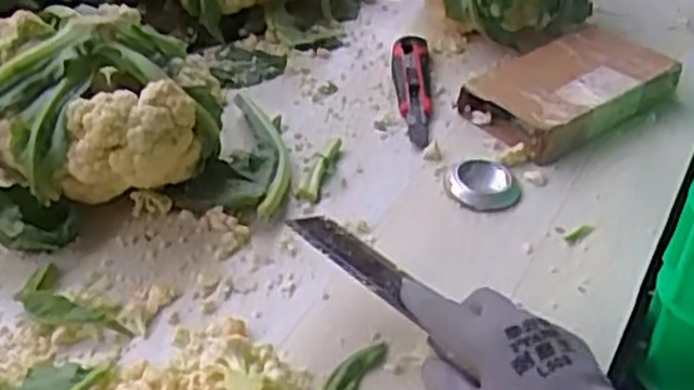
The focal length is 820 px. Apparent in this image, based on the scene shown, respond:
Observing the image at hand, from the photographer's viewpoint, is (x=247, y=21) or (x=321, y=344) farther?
(x=247, y=21)

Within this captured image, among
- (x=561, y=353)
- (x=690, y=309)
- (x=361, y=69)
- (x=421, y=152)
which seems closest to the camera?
(x=561, y=353)

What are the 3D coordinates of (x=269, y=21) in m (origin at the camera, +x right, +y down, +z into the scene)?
(-0.089, -0.199, 0.941)

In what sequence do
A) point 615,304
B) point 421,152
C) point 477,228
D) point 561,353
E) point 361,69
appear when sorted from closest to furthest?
point 561,353, point 615,304, point 477,228, point 421,152, point 361,69

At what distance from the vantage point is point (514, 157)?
0.75 m

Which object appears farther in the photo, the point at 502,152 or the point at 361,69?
the point at 361,69

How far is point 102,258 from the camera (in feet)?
2.07

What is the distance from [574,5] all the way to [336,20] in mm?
292

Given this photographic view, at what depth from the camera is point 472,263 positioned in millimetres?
653

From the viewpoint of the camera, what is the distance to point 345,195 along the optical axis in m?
0.70

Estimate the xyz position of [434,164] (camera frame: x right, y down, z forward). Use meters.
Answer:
(0.079, -0.027, 0.744)

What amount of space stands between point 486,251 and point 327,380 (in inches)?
7.56

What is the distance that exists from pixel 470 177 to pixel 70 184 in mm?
335

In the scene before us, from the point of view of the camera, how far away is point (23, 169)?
611 millimetres

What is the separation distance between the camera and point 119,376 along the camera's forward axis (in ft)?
1.72

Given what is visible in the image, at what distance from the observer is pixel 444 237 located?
0.68 meters

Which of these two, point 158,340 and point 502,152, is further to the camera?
point 502,152

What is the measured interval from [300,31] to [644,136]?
0.39m

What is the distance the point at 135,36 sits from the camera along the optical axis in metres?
0.66

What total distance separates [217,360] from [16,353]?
151 mm

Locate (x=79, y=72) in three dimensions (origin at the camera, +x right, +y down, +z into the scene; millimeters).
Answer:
(-205, -94, 624)

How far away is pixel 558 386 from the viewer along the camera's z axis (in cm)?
43.1

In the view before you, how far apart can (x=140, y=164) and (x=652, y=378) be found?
16.13 inches
